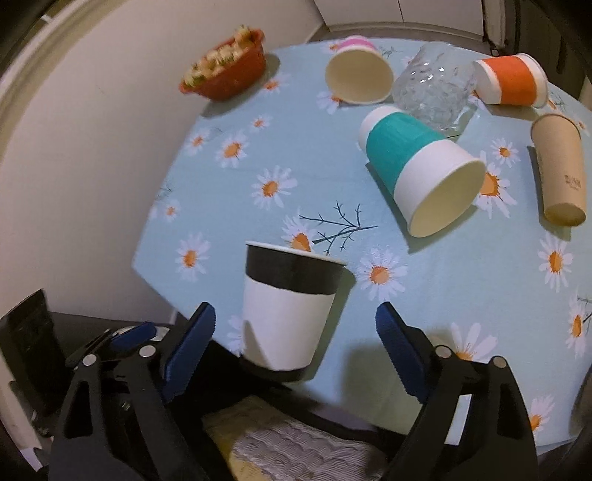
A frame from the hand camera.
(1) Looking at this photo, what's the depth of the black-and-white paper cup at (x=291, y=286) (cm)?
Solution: 13.1 centimeters
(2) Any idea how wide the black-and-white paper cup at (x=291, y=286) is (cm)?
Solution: 5.6 centimeters
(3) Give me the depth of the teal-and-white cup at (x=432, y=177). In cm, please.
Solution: 10.6 centimeters
